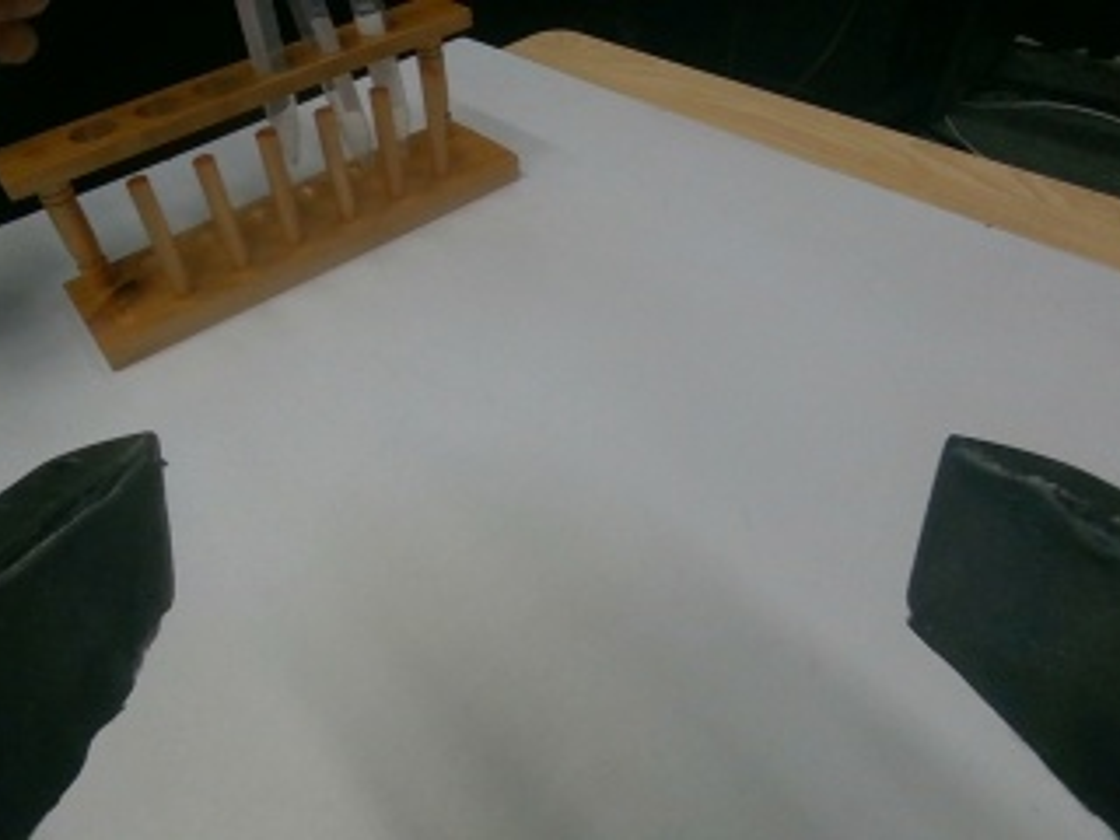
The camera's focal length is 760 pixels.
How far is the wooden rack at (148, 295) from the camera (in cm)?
38.4
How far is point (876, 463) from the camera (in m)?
0.27
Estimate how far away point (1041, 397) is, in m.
0.28
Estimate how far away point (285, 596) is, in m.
0.26
